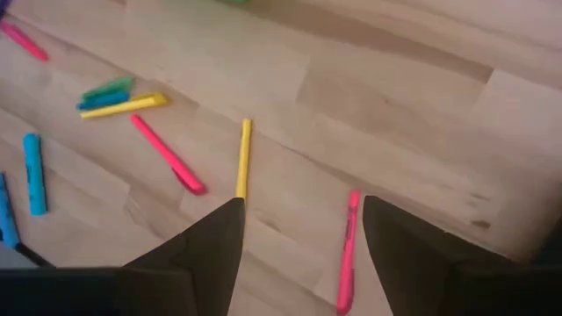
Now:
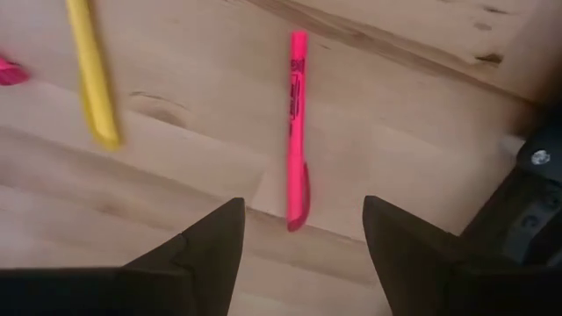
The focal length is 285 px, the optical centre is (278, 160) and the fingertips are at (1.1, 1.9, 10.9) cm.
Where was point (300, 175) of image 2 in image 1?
[349, 278]
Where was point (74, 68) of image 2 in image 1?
[230, 190]
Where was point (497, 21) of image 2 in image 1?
[481, 203]
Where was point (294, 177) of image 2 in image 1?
[344, 277]
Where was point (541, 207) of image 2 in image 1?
out of view
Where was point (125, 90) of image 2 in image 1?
[252, 206]
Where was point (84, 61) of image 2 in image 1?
[238, 190]
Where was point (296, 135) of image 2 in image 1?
[348, 250]
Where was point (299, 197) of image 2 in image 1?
[346, 292]
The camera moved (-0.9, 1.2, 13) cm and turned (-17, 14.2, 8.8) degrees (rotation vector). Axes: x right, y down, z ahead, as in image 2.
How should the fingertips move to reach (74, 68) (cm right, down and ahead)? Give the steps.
Same point in image 1: (230, 190)
Lens distortion: small
Corrected for the turn = (230, 190) rotated by (17, -14.2, -8.8) degrees = (150, 117)
Disparity in x = 150 - 74 = 76 px
Pixels from centre = 150 - 278 = -128 px
Depth = (focal length * move right - pixels from centre * move ahead) / disparity = (285 * (-0.9) - (-128) * 13) / 76 = (-256.5 - (-1664)) / 76 = 1407.5 / 76 = 18.5 cm
Right of the camera ≈ -13.5 cm
Down from the camera ≈ -6.0 cm
Offset = (right, down, depth) - fingertips = (-13.5, -6.0, 18.5) - (1.1, 1.9, 10.9) = (-14.6, -7.9, 7.6) cm
Between the fingers? no
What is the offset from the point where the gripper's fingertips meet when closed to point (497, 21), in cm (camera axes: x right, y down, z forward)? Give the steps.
Same point in image 1: (481, 203)
Lens distortion: small
Corrected for the turn = (481, 203) rotated by (17, -14.2, -8.8) degrees = (388, 95)
Disparity in x = 388 - 497 = -109 px
Pixels from centre = 388 - 278 = 110 px
Depth = (focal length * move right - pixels from centre * move ahead) / disparity = (285 * (-0.9) - 110 * 13) / (-109) = (-256.5 - 1430) / (-109) = -1686.5 / (-109) = 15.5 cm
Right of the camera ≈ 12.1 cm
Down from the camera ≈ -7.7 cm
Offset = (right, down, depth) - fingertips = (12.1, -7.7, 15.5) - (1.1, 1.9, 10.9) = (11.0, -9.6, 4.6) cm
Between the fingers? no
